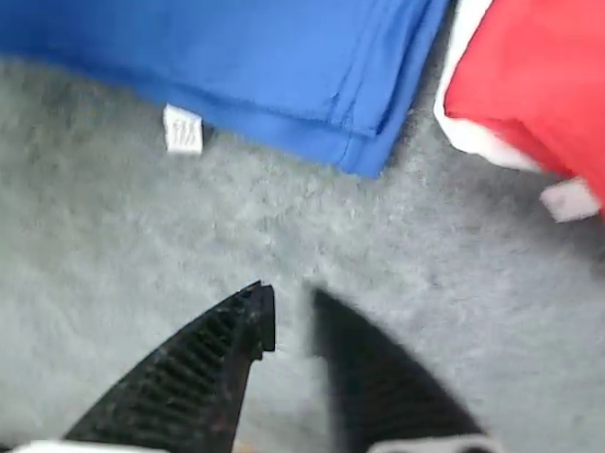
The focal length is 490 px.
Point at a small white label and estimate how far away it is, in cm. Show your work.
Position in the image: (182, 124)
Opposite edges: (182, 109), (182, 153)
Apparent size = 153 - 109 = 44 px
True size: about 1.7 cm
Distance = focal length * true size / apparent size = 490 * 1.7 / 44 = 18.9 cm
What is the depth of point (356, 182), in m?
0.208
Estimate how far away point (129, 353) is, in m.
0.229
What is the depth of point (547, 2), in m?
0.149
